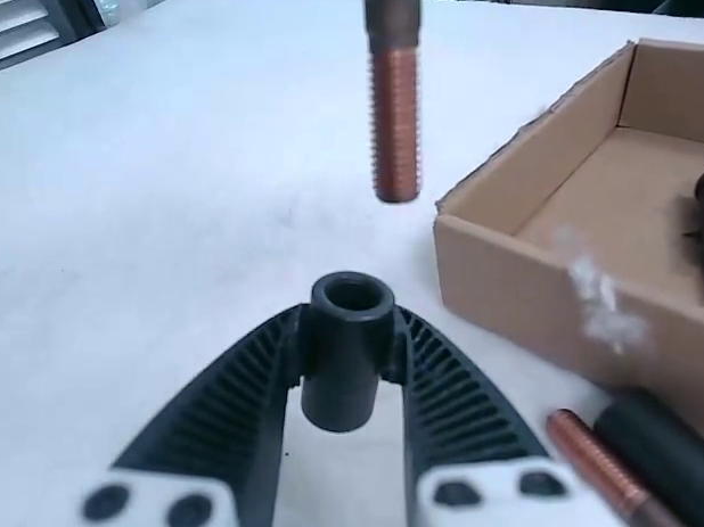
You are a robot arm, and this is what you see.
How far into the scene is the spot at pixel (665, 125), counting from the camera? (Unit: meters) 0.235 meters
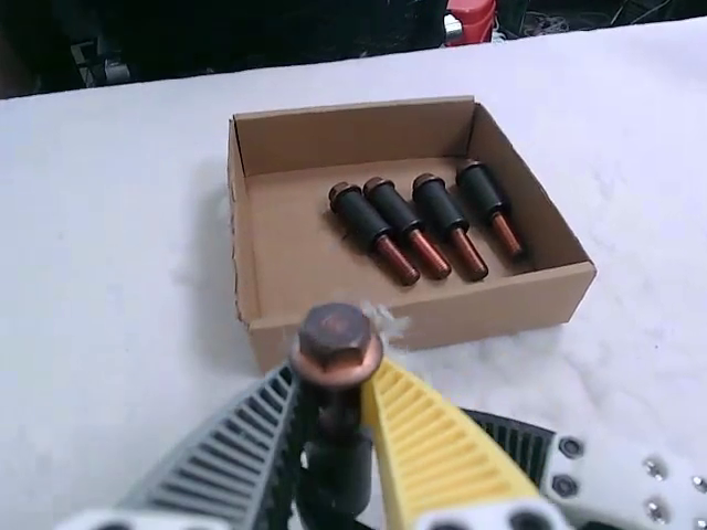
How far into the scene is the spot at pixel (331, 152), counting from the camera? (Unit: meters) 0.321 meters
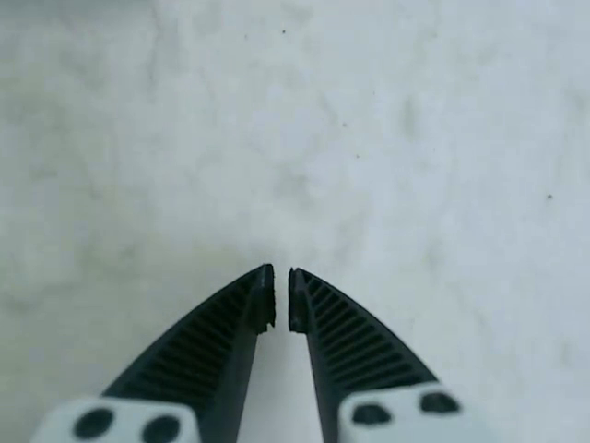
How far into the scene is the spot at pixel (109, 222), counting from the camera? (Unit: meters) 0.136 meters
